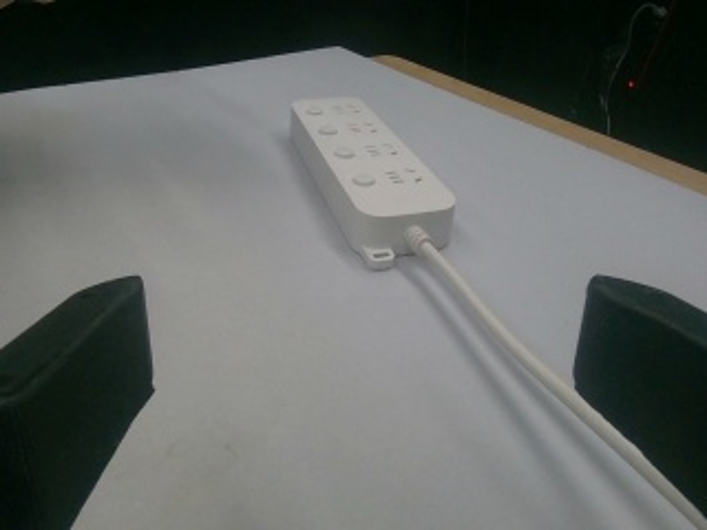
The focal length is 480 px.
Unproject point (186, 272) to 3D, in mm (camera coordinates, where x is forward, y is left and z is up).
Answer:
(274, 98, -5)

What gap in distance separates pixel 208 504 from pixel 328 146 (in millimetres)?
258

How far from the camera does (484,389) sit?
8.99 inches

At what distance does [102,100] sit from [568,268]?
0.46 m

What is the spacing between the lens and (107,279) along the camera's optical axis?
10.31 inches

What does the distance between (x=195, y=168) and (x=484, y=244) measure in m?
0.23

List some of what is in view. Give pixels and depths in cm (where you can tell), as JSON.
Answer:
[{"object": "cable", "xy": [509, 341]}, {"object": "power strip", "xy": [374, 166], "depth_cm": 33.6}]

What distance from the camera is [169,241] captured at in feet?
0.97

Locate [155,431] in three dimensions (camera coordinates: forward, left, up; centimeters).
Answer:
(19.1, 8.2, -6.9)

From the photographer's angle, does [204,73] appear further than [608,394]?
Yes

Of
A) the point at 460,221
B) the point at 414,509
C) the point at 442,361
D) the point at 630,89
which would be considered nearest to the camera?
the point at 414,509

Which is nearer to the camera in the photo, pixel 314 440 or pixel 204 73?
pixel 314 440

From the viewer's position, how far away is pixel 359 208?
28.9cm

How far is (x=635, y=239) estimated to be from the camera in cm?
34.6

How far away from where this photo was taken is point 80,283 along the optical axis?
0.840ft

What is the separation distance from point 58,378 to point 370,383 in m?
0.18

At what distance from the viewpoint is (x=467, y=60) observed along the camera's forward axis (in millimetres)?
1794

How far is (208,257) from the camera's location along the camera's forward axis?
287 millimetres
